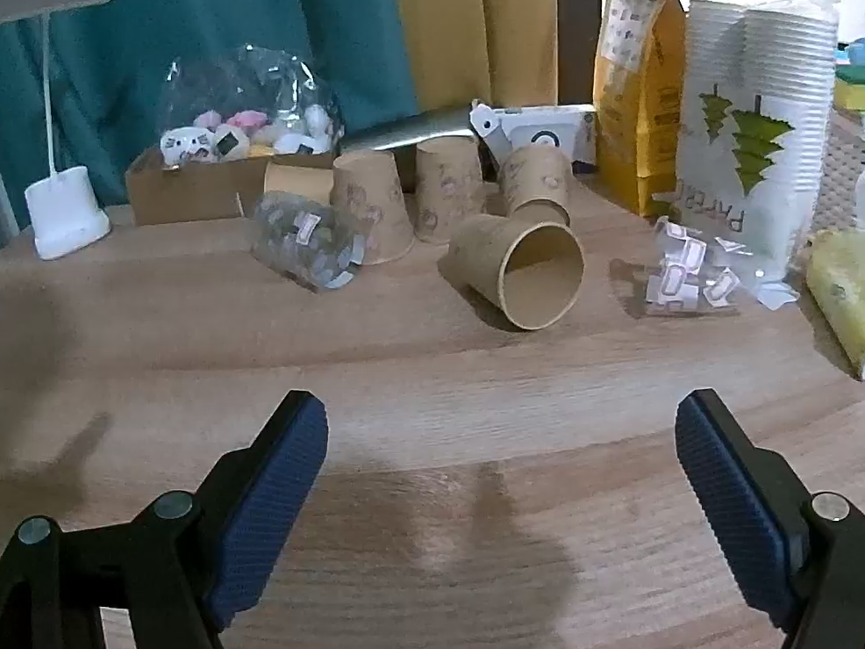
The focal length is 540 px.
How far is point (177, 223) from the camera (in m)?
0.542
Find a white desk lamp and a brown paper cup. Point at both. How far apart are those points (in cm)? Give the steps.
White desk lamp: at (67, 219), depth ≈ 49.3 cm
Brown paper cup: at (525, 266), depth ≈ 39.5 cm
Gap in the image plane ≈ 53.6 cm
Depth gap = 49.3 - 39.5 = 9.8 cm
Total distance = √(gap in the image plane² + depth gap²) = √(53.6² + 9.8²) = 54.5 cm
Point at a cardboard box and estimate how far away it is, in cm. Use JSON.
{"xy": [638, 84], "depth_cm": 46.6}
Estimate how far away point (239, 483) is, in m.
0.077
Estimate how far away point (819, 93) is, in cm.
32.4
